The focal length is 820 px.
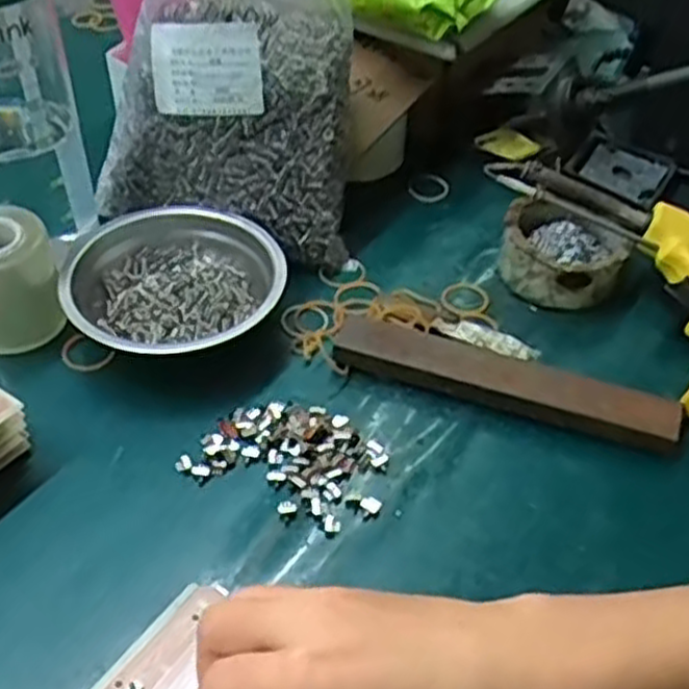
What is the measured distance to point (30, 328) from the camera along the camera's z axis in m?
0.486

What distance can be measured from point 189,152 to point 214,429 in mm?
187

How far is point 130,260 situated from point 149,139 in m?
0.080

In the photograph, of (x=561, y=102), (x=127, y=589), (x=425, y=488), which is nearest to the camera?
(x=127, y=589)

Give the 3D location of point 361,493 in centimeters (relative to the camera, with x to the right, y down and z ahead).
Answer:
(0.9, 7.8, 42.1)

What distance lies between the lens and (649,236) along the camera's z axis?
1.775ft

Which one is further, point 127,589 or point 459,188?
point 459,188

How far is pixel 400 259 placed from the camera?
0.570 m

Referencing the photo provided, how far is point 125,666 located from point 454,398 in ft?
0.746

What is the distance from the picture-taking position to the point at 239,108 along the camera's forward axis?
511 millimetres

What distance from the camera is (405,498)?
421mm

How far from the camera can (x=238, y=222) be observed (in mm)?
531

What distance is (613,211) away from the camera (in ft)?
1.763

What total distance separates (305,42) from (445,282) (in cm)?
17.8

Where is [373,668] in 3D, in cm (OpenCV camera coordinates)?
(0.9, 10.8, 26.6)

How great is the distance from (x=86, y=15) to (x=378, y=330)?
0.538 m

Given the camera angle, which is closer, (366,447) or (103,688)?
(103,688)

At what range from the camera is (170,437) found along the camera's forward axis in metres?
0.449

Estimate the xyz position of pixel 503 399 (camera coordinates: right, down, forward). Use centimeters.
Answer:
(8.9, 3.1, 45.9)

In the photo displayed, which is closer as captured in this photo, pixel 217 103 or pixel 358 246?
pixel 217 103

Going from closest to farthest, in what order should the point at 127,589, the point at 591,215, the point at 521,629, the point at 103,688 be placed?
the point at 521,629
the point at 103,688
the point at 127,589
the point at 591,215

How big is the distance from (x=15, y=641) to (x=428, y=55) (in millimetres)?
476

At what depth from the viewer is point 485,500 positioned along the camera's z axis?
16.66 inches
